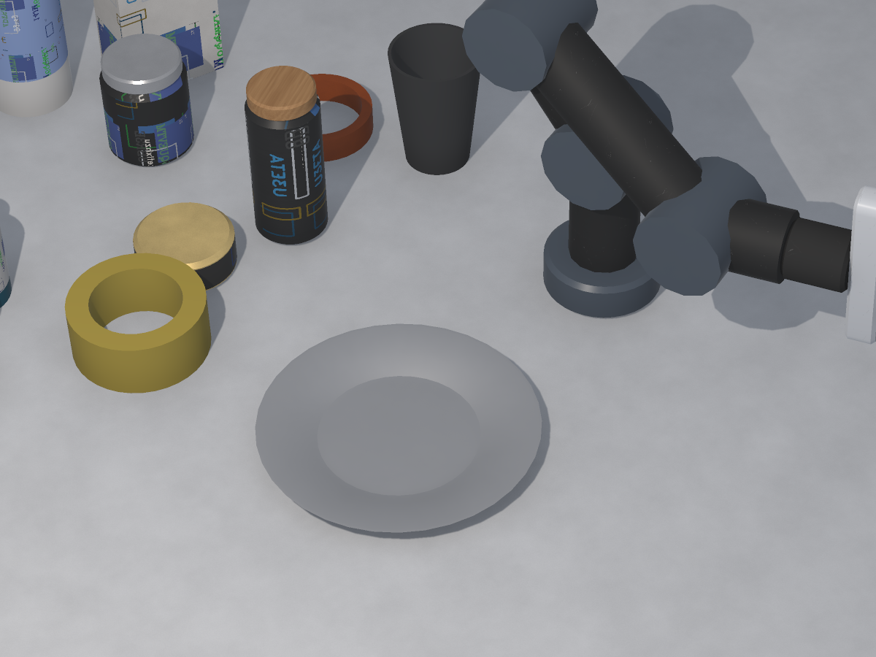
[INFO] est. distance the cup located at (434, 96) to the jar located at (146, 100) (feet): 0.8
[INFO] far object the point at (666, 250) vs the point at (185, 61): point at (185, 61)
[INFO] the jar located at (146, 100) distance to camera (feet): 6.9
